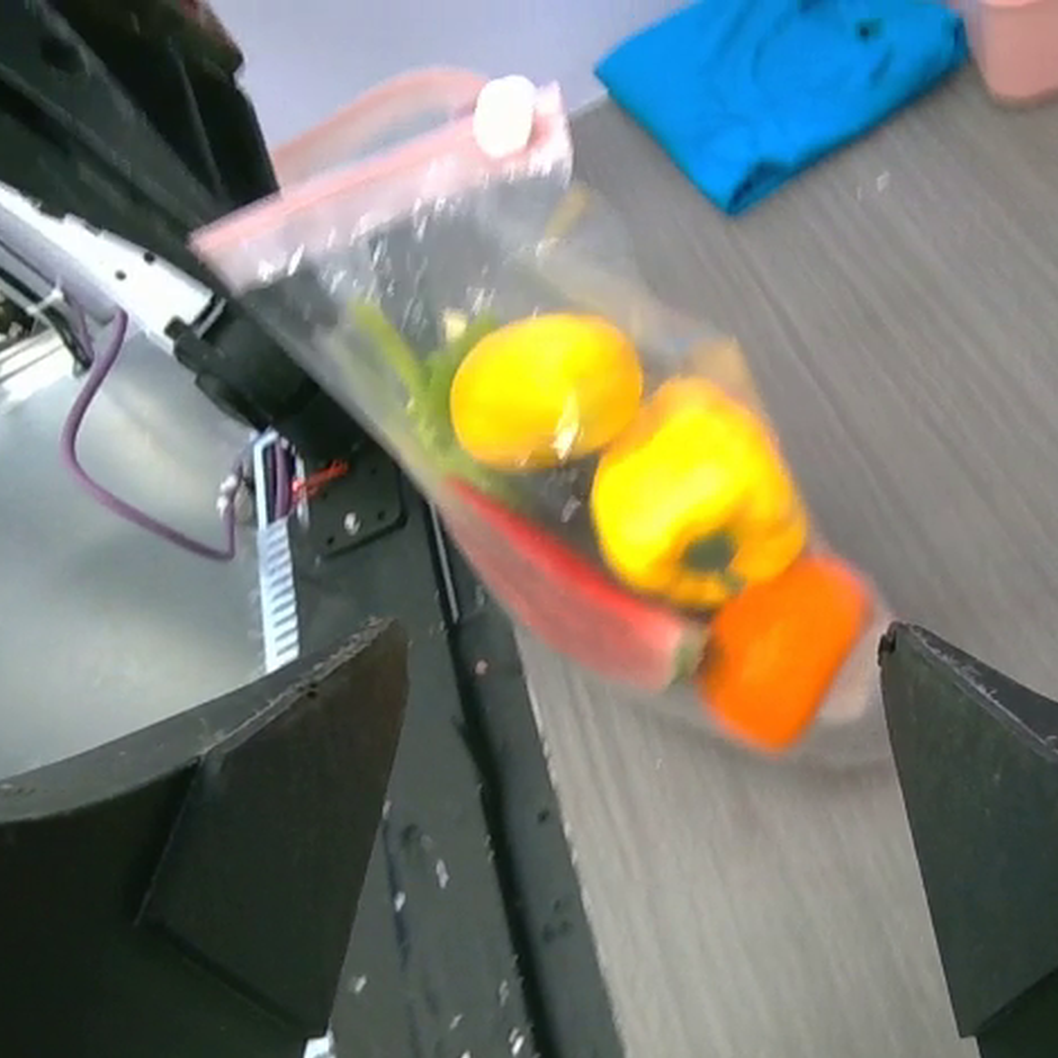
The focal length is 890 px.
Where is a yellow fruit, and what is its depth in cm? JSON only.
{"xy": [550, 388], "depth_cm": 26.5}
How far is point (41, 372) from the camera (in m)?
0.83
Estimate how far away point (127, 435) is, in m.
0.74
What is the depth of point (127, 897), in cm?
7.3
